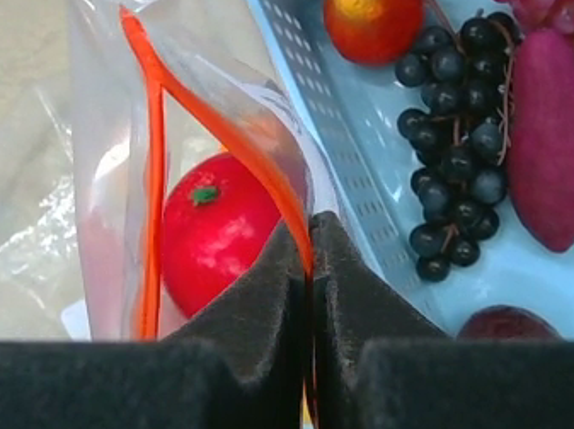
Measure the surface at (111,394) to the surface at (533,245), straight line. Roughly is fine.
37 cm

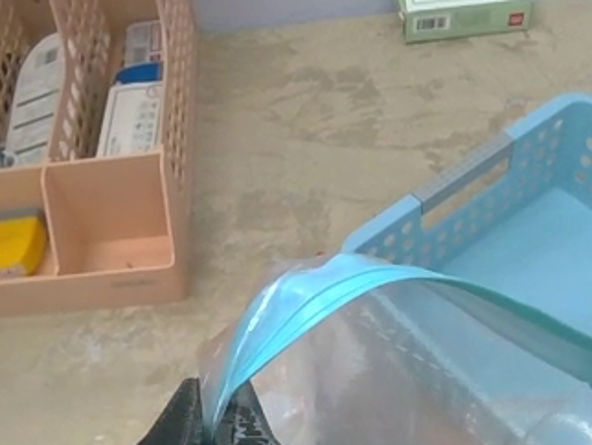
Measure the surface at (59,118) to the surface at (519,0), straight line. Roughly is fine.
40 cm

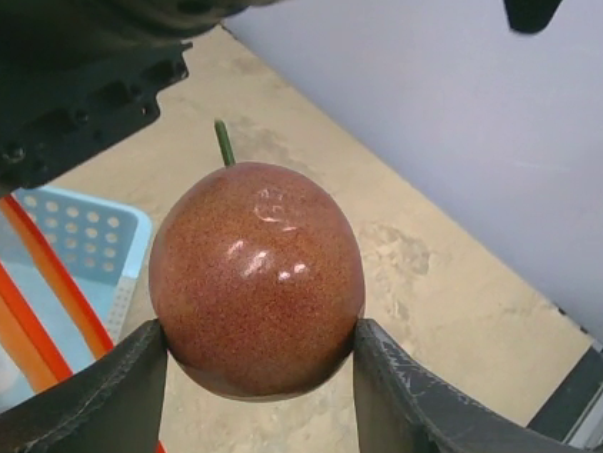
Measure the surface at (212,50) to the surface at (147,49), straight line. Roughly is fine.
67 cm

